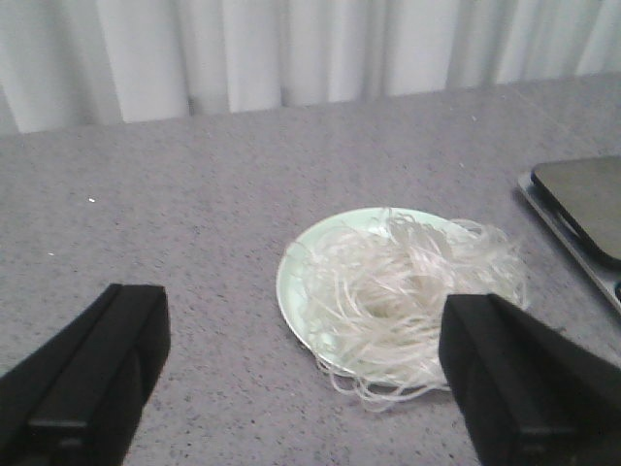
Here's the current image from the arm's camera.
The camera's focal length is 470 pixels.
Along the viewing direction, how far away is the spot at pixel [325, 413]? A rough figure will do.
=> About 31 cm.
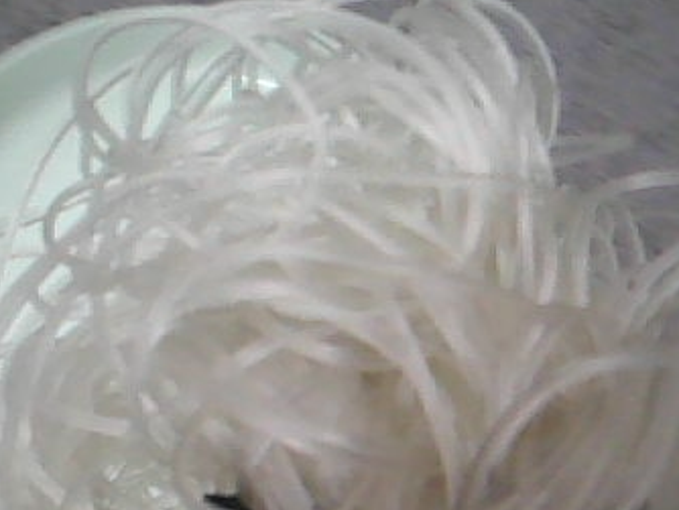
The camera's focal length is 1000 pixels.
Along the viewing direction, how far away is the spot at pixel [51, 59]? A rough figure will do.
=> About 32 cm.
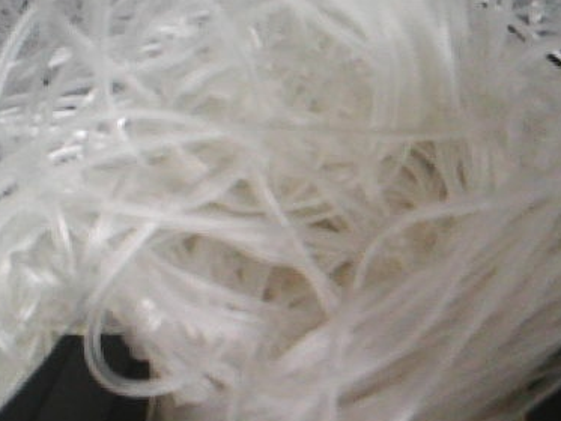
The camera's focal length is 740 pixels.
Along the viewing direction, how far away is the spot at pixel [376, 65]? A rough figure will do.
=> About 11 cm.
